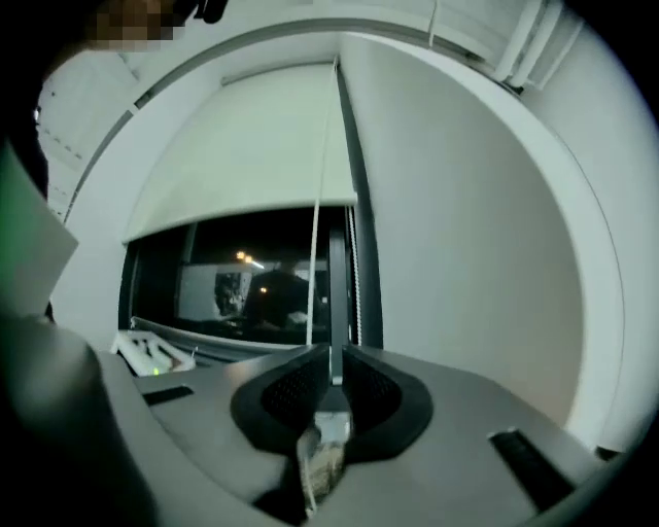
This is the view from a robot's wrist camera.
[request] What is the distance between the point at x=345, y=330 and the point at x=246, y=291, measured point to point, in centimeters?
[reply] approx 20.7 centimeters
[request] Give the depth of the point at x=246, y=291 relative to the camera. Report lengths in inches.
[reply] Looks like 11.4 inches.
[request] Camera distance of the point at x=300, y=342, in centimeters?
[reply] 26.3 centimeters from the camera.
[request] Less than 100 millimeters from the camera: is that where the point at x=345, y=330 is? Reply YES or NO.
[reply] NO
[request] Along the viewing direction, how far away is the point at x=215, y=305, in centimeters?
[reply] 28.5 centimeters.
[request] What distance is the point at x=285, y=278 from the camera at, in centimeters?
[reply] Estimated at 29.4 centimeters.
